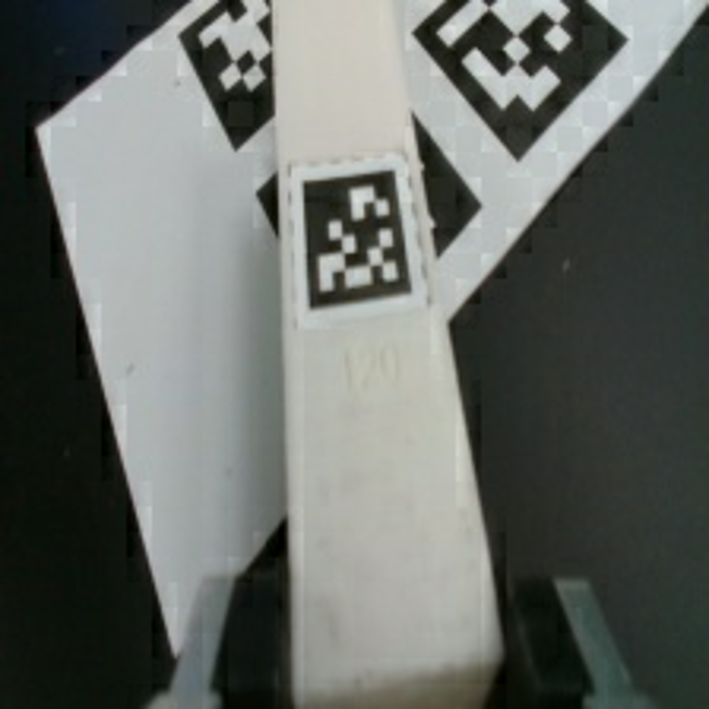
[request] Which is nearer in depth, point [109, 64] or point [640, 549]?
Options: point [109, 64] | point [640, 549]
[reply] point [640, 549]
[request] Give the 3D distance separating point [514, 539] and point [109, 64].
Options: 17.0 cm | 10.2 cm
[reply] 17.0 cm
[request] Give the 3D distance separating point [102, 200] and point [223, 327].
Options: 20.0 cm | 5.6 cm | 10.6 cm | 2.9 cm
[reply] 5.6 cm
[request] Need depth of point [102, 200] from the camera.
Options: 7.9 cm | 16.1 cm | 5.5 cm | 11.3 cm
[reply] 16.1 cm
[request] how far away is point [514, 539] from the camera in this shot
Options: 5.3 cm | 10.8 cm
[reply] 10.8 cm
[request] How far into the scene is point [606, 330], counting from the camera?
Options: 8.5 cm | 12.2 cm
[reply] 12.2 cm
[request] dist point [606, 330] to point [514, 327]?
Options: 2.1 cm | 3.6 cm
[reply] 2.1 cm
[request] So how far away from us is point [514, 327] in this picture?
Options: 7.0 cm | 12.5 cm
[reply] 12.5 cm
